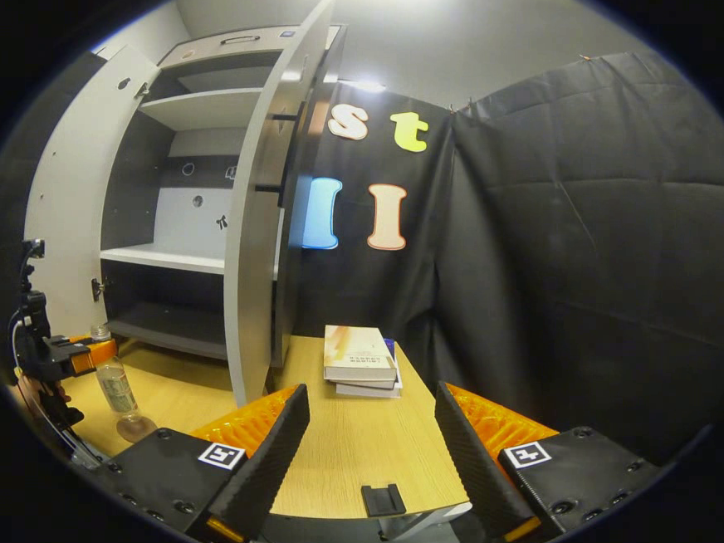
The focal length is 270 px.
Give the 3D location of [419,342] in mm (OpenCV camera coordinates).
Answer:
(265, 371, 1149)

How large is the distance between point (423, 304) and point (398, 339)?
8.48 inches

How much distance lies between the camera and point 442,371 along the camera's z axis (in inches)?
40.07

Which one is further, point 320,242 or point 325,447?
point 320,242

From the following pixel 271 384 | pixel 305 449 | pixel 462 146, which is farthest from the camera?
pixel 462 146

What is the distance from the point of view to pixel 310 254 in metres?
0.955

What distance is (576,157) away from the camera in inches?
20.09

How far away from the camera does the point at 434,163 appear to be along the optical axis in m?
1.127

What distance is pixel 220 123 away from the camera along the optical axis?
0.626 meters

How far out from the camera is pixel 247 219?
259mm

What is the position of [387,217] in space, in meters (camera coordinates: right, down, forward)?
(0.103, -0.252, 1.051)

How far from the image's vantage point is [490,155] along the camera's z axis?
0.874 m

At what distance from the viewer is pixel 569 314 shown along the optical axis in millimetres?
555

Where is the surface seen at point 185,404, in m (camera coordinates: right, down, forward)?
(-0.428, 0.358, 0.446)

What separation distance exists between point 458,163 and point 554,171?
53.7cm

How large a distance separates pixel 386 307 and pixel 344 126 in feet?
2.962

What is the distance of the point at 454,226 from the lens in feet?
3.467

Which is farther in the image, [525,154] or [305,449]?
[525,154]

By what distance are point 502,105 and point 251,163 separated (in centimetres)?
112.6

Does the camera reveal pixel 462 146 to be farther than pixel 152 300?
Yes

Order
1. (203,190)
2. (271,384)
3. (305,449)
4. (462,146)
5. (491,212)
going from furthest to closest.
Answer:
(462,146) > (491,212) > (203,190) > (271,384) > (305,449)

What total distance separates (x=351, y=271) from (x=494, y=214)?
59.9 centimetres

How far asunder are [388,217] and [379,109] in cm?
63.1
